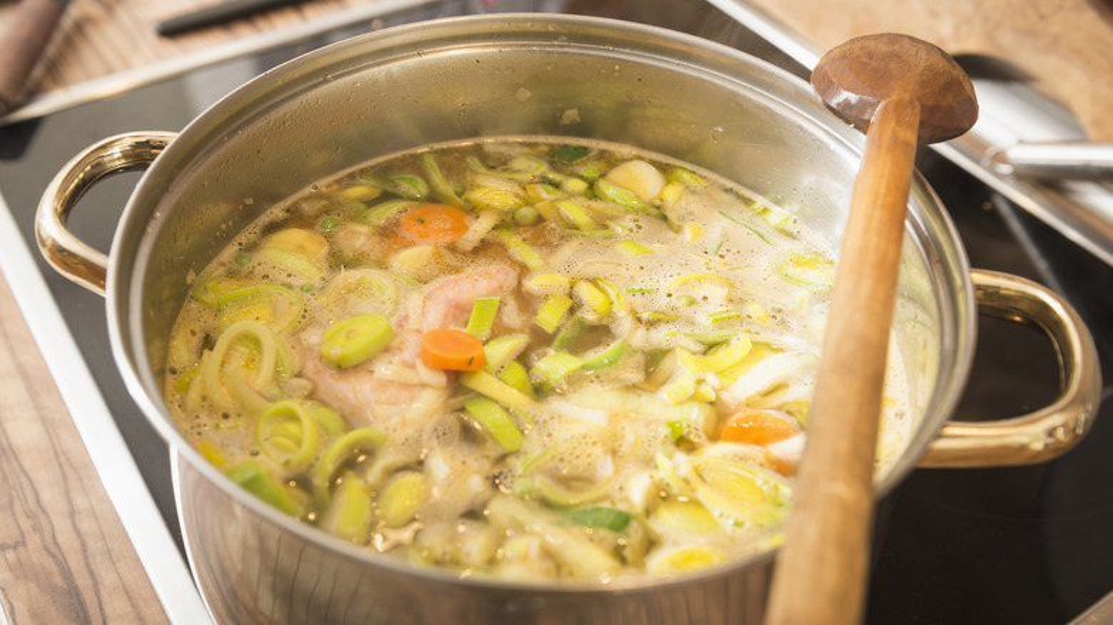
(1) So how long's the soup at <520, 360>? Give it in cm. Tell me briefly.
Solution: 22.1 cm or so.
